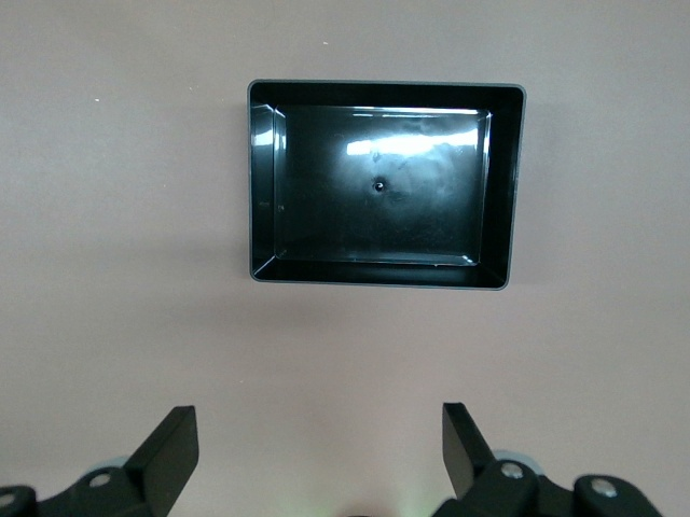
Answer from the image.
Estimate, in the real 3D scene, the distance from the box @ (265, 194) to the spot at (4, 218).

42 cm

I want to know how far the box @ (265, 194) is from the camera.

58 cm

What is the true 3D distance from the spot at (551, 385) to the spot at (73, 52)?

85 cm

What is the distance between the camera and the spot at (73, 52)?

59 cm

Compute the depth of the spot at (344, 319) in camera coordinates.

63 cm

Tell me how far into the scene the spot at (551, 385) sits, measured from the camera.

63 cm

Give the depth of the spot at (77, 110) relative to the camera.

60 cm

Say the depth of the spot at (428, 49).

56 cm

